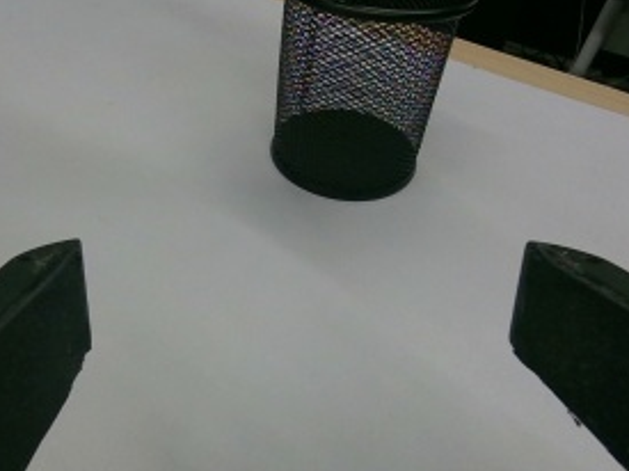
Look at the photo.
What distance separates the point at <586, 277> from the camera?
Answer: 8.4 centimeters
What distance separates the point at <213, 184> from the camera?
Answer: 26.0 centimeters
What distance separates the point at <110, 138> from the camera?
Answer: 28.0 centimeters
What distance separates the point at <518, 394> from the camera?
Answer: 19.3 centimeters
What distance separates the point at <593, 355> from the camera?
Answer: 8.2 centimeters
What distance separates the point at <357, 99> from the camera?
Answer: 22.5 centimeters
